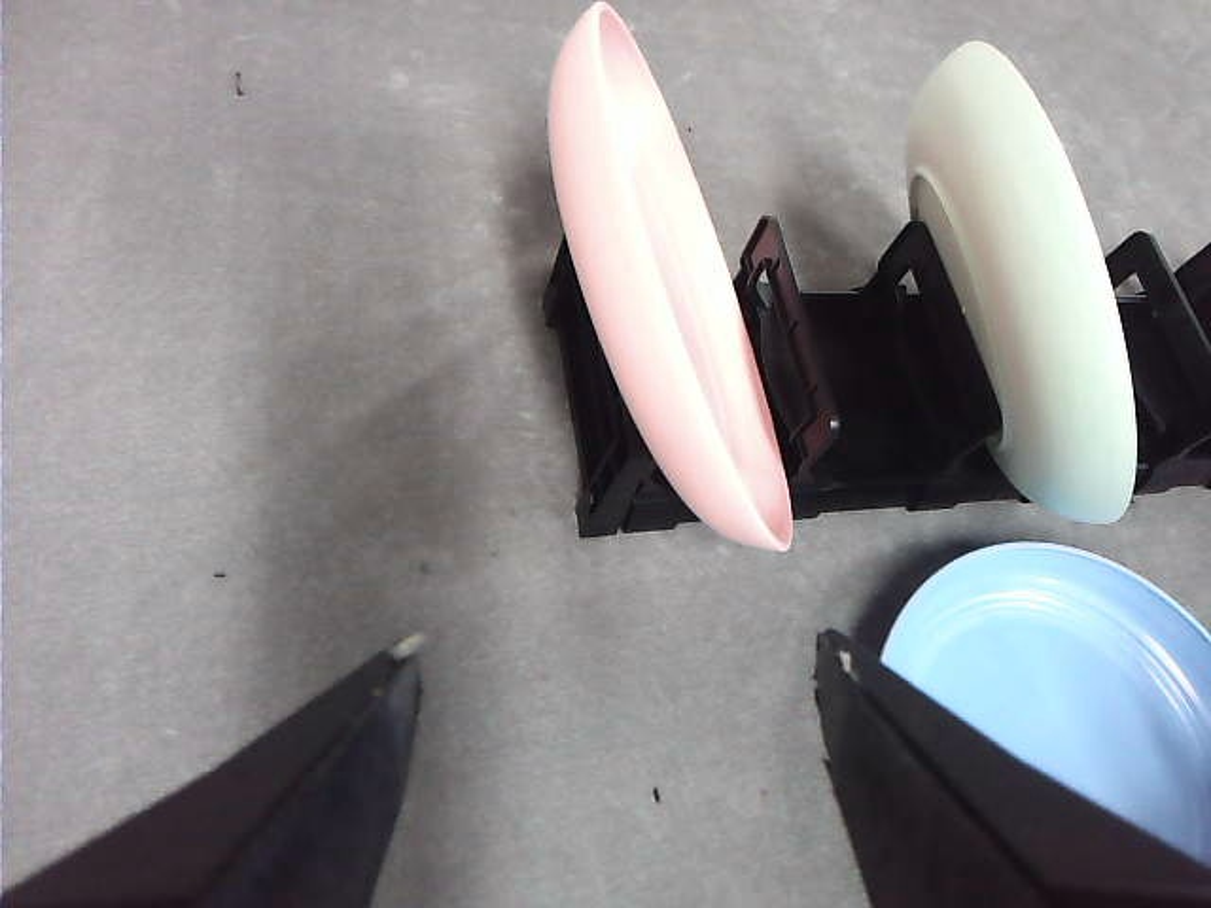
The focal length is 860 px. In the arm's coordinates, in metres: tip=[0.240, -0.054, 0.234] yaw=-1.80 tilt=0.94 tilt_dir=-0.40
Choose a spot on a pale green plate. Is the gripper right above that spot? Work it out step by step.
Pale green plate: pixel (1032, 284)
Going straight down, the gripper lands at: (485, 856)
Error right in the picture ≈ 0.143 m
Error up in the picture ≈ 0.147 m
Picture right, in the arm's axes = (cos(yaw), sin(yaw)) = (cos(-1.80), sin(-1.80)) = (-0.227, -0.974)
Picture up, in the arm's axes = (-sin(yaw), cos(yaw)) = (0.974, -0.227)
Move = error right × picture right + error up × picture up = 0.143 × (-0.227, -0.974) + 0.147 × (0.974, -0.227) = (0.111, -0.173) m
Target = tip + move = (0.240, -0.054) + (0.111, -0.173) = (0.351, -0.227) m
Distance to move = √(0.111² + (-0.173)²) = 0.206 m
Lined up (within 0.02 m)? 0.206 ≥ 0.02, so no
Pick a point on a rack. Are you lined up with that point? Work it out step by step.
Rack: pixel (871, 377)
Going straight down, the gripper lands at: (485, 856)
Error right in the picture ≈ 0.169 m
Error up in the picture ≈ 0.215 m
Picture right, in the arm's axes = (cos(yaw), sin(yaw)) = (cos(-1.80), sin(-1.80)) = (-0.227, -0.974)
Picture up, in the arm's axes = (-sin(yaw), cos(yaw)) = (0.974, -0.227)
Move = error right × picture right + error up × picture up = 0.169 × (-0.227, -0.974) + 0.215 × (0.974, -0.227) = (0.171, -0.213) m
Target = tip + move = (0.240, -0.054) + (0.171, -0.213) = (0.411, -0.267) m
Distance to move = √(0.171² + (-0.213)²) = 0.273 m
Lined up (within 0.02 m)? 0.273 ≥ 0.02, so no
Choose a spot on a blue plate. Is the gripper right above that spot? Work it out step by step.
Blue plate: pixel (1060, 664)
Going straight down, the gripper lands at: (485, 856)
Error right in the picture ≈ 0.247 m
Error up in the picture ≈ 0.083 m
Picture right, in the arm's axes = (cos(yaw), sin(yaw)) = (cos(-1.80), sin(-1.80)) = (-0.227, -0.974)
Picture up, in the arm's axes = (-sin(yaw), cos(yaw)) = (0.974, -0.227)
Move = error right × picture right + error up × picture up = 0.247 × (-0.227, -0.974) + 0.083 × (0.974, -0.227) = (0.025, -0.259) m
Target = tip + move = (0.240, -0.054) + (0.025, -0.259) = (0.265, -0.313) m
Distance to move = √(0.025² + (-0.259)²) = 0.260 m
Lined up (within 0.02 m)? 0.260 ≥ 0.02, so no
